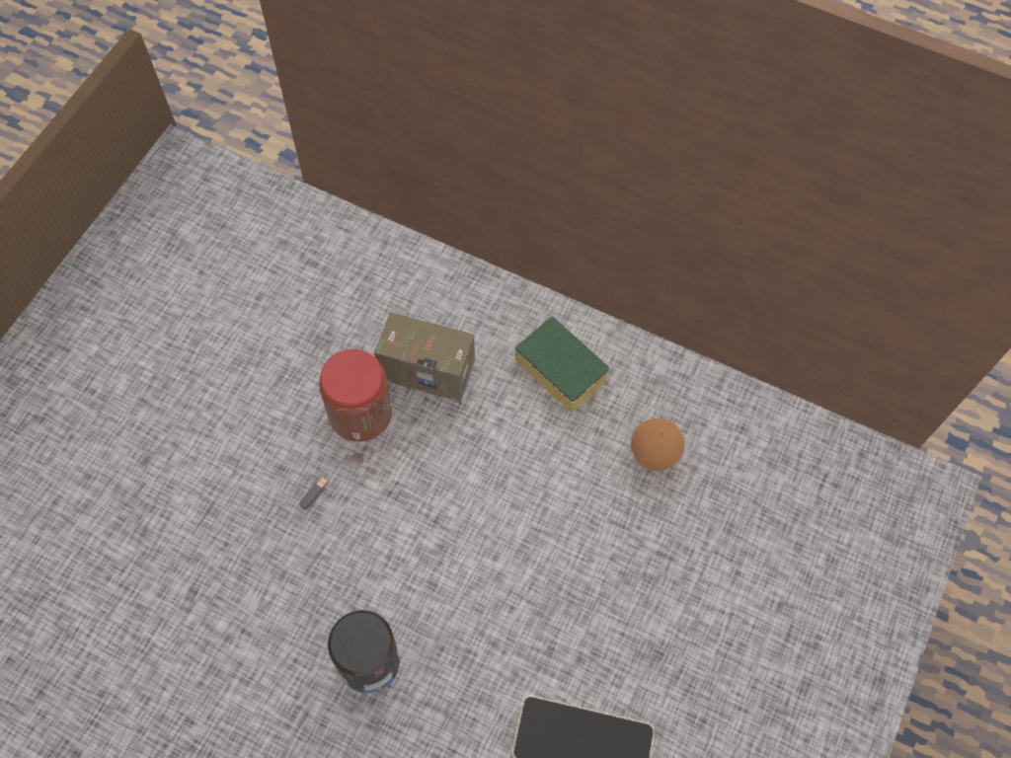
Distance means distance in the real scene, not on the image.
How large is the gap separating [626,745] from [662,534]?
0.873 feet

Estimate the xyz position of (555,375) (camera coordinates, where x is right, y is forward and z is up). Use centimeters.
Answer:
(6.6, 149.0, 0.5)

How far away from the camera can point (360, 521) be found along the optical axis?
56.66 inches

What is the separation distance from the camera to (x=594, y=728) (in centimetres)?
132.5

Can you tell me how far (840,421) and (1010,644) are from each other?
2.979 ft

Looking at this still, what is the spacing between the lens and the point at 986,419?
91.62 inches

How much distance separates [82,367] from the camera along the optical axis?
5.010 ft

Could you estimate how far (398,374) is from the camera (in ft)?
4.898

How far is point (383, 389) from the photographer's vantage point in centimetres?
141.2

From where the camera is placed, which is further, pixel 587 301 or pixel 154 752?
pixel 587 301

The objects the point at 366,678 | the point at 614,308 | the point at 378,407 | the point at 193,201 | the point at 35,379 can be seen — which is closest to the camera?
the point at 366,678

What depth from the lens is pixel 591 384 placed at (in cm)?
148.6

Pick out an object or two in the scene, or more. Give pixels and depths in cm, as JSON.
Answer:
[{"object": "can", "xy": [363, 650], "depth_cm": 125.9}, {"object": "sponge", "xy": [561, 363], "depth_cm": 149.8}]

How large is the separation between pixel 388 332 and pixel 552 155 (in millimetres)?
513

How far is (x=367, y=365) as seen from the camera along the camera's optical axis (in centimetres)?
140.6

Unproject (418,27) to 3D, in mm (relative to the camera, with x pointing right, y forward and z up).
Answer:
(-132, 1704, 530)

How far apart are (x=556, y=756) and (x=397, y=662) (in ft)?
0.702

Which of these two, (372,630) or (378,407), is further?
(378,407)
